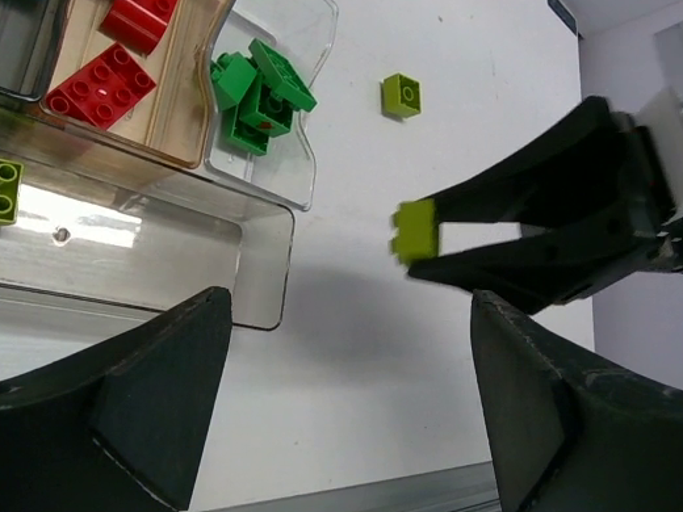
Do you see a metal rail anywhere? Yep.
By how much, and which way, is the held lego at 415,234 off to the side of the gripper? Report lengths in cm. Right by 3.2 centimeters.
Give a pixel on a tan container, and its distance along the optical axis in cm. 181,95, 33.3 centimeters
